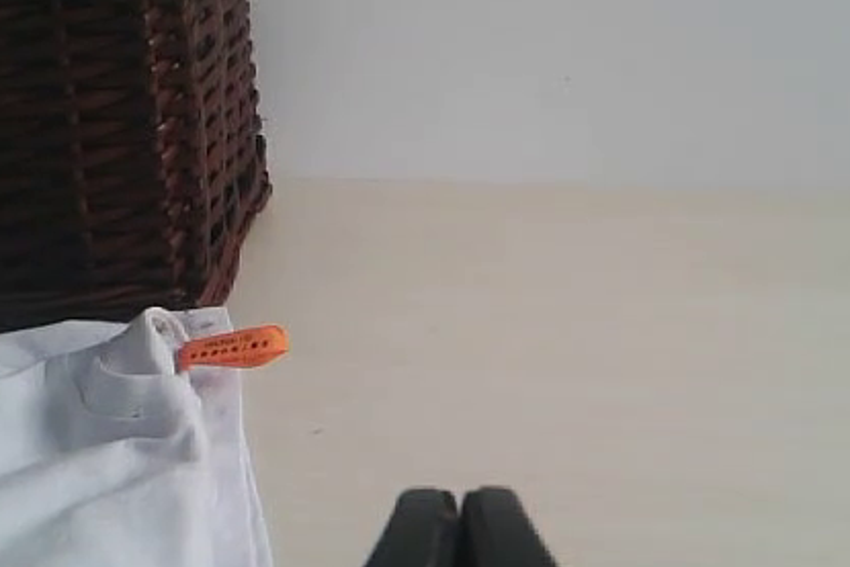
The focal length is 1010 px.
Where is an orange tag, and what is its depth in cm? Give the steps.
Location: (234, 349)
Opposite edges: (175, 358), (287, 342)
Span in the image = sqrt((287 - 175)^2 + (358 - 342)^2) = 113 px
Real span ≈ 5.1 cm
Distance = focal length * real span / span in the image = 1010 * 5.1 / 113 = 45.6 cm
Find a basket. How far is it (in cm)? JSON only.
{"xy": [17, 58], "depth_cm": 43.7}
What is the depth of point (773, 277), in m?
0.613
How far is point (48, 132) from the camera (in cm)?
45.4
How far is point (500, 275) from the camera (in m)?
0.601
